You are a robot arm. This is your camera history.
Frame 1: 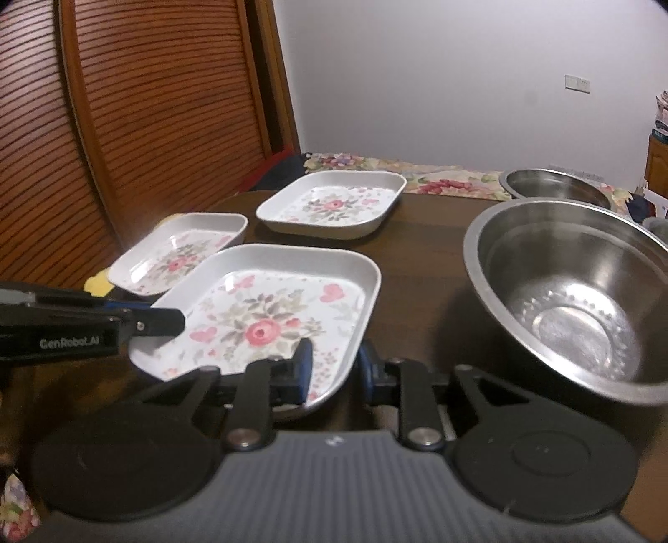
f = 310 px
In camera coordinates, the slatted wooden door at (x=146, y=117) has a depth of 66.8 cm.
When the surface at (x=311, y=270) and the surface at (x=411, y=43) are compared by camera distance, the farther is the surface at (x=411, y=43).
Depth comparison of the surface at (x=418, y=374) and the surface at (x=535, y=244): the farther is the surface at (x=535, y=244).
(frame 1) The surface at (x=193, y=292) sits 20.3 cm from the camera.
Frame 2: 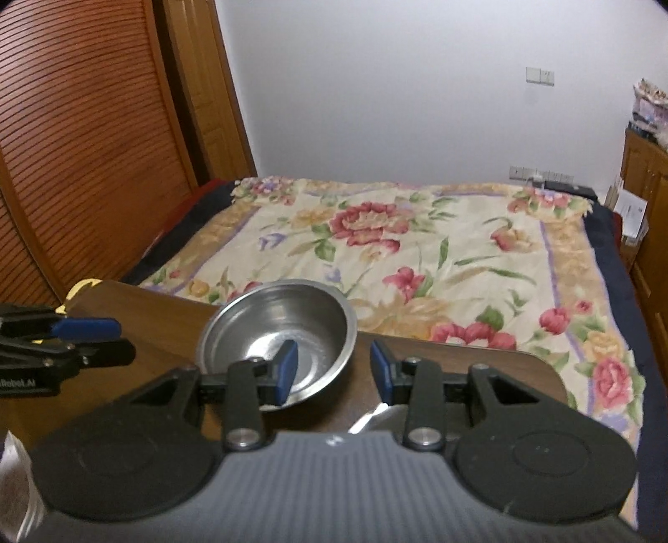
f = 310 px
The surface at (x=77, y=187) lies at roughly 68.3 cm from the camera.
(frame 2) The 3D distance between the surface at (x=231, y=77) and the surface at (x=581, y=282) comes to 229.9 cm.
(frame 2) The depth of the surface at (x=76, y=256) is 72.1 cm.
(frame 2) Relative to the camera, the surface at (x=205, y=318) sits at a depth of 32.3 cm.
